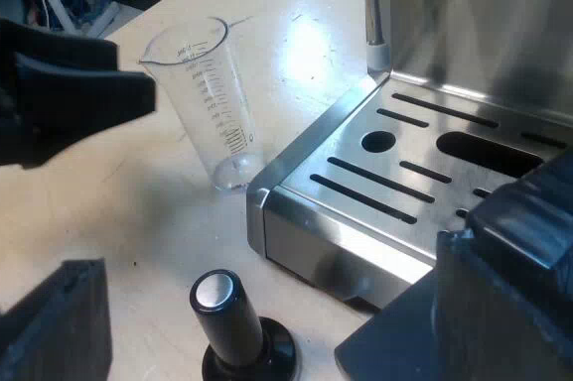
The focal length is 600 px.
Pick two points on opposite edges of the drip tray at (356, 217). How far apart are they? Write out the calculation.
Physical size ≈ 14.1 cm
Opposite edges: (298, 273), (488, 104)
Size in pixels = sqrt((488 - 298)^2 + (273 - 104)^2) = 254 px
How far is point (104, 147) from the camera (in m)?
0.501
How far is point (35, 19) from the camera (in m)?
2.354
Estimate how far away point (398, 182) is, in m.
0.312
